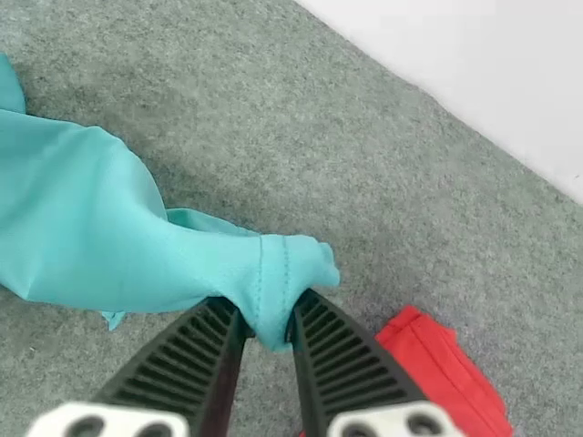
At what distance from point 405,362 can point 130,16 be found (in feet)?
1.28

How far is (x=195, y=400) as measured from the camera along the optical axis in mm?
83

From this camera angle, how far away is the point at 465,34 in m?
0.41

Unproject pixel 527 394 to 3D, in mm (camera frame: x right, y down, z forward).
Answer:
(234, 181, 423)

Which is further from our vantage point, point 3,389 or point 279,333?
point 3,389

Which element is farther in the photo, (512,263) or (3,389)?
(512,263)

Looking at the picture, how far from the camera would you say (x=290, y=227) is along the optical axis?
1.236 feet

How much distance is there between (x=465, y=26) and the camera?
408 mm

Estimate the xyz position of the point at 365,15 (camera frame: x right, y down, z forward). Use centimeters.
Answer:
(6.8, -21.2, 42.9)

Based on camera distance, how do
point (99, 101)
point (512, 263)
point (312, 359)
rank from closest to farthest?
point (312, 359)
point (99, 101)
point (512, 263)

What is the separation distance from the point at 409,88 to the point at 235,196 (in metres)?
0.24

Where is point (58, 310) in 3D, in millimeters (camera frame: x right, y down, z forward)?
(-176, 67, 299)

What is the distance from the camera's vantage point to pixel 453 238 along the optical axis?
438mm

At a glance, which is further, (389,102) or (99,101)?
(389,102)

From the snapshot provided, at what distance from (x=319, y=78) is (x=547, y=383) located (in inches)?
15.83

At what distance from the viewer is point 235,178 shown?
1.213ft

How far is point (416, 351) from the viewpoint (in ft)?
1.16

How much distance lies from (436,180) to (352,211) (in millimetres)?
113

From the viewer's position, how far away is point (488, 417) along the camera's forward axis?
371mm

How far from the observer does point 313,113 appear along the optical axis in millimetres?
416

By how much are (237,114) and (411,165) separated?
19.1 centimetres

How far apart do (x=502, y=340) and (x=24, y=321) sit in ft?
1.41

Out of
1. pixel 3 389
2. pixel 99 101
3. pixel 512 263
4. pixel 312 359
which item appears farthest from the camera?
pixel 512 263
